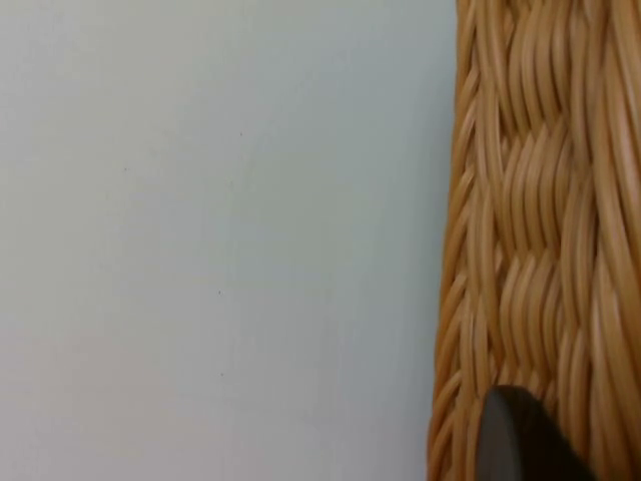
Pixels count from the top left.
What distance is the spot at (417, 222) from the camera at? 11.8 inches
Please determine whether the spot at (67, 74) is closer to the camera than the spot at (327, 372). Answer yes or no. yes
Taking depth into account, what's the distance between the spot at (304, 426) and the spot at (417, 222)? 4.3 inches
